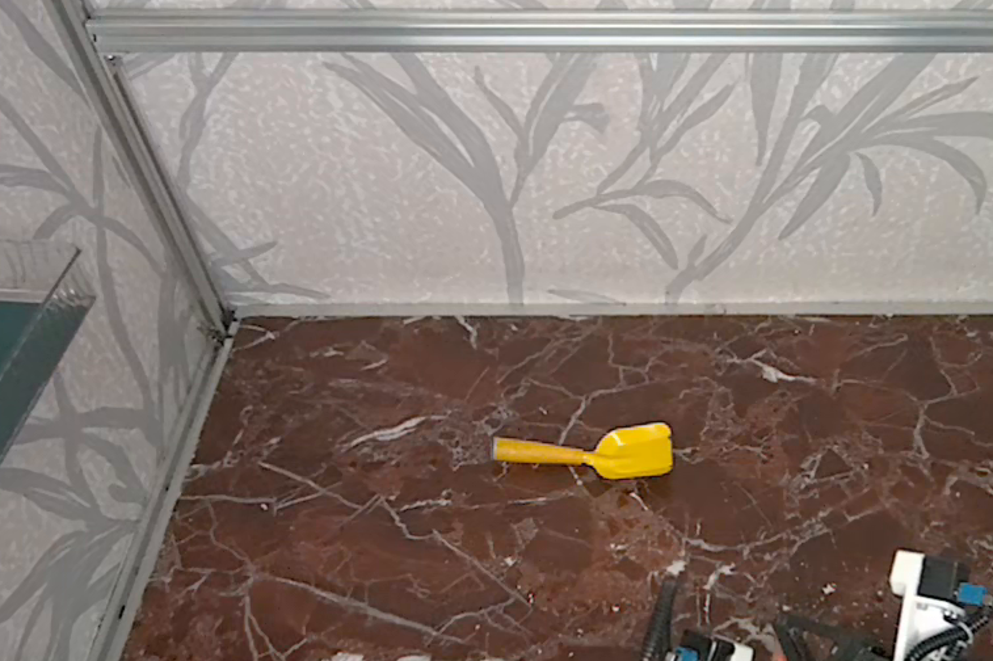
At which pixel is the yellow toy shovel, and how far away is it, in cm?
(634, 450), 109.9 cm
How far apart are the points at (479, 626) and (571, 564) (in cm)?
11.3
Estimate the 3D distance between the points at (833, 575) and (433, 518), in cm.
43.0
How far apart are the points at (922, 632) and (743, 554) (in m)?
0.34
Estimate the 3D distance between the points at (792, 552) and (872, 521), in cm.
10.0
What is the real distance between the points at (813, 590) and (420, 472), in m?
0.45
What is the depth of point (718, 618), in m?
0.97
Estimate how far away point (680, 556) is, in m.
1.02
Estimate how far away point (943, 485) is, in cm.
107.3
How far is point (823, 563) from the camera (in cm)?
101.0
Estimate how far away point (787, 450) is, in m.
1.10
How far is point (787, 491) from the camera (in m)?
1.07
